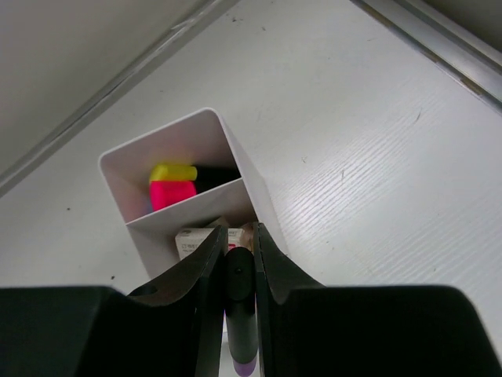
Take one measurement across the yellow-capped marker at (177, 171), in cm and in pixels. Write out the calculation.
True size ≈ 3.7 cm
Edge pixels: (150, 172), (196, 171)
Size in the image = √((196 - 150)² + (172 - 171)²) = 46 px
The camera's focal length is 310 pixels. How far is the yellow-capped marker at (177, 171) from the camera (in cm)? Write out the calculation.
Depth = focal length · true size / size in the image = 310 · 3.7 / 46 = 24.9 cm
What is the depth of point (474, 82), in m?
0.302
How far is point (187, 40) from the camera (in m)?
0.411
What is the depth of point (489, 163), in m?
0.275
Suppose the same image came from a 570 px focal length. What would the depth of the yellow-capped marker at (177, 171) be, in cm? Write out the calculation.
Depth = focal length · true size / size in the image = 570 · 3.7 / 46 = 45.8 cm
